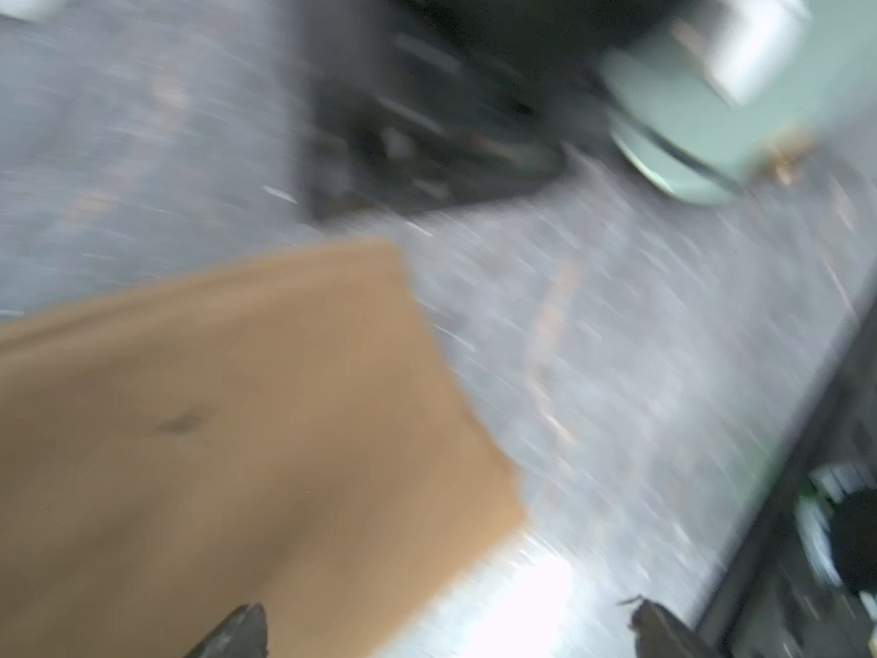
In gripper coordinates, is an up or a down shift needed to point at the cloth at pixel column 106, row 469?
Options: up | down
down
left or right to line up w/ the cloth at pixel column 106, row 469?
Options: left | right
left
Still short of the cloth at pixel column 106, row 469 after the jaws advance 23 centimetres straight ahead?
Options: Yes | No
No
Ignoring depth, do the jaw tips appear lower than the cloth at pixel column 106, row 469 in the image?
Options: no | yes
yes
